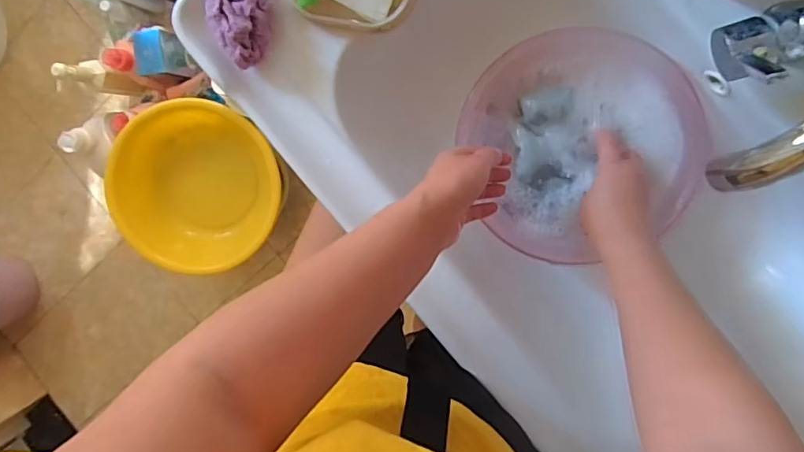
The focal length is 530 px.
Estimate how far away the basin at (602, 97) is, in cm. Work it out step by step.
Endpoints: (454, 141), (711, 141)
Real span ≈ 27.2 cm
Apparent span = 711 - 454 = 257 px
Depth = focal length × real span / apparent span = 530 × 27.2 / 257 = 56.1 cm
